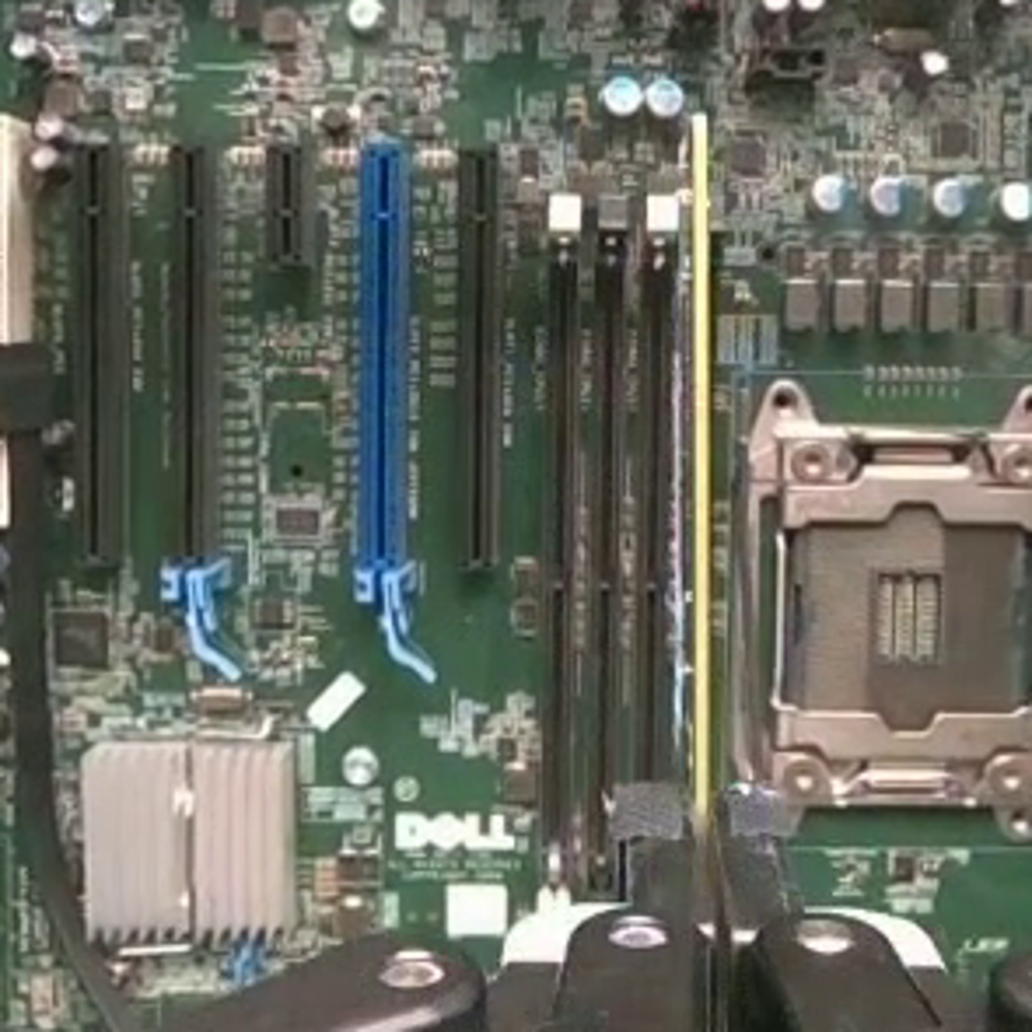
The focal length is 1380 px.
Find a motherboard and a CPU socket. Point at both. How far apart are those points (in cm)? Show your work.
Motherboard: at (603, 379), depth ≈ 30.5 cm
CPU socket: at (907, 554), depth ≈ 30.8 cm
Offset in the image plane ≈ 7.8 cm
Depth offset = 30.8 - 30.5 = 0.3 cm
Distance = √(offset in the image plane² + depth offset²) = √(7.8² + 0.3²) = 7.8 cm
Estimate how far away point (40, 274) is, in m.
0.302
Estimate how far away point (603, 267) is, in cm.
30.2
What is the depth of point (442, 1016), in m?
0.094
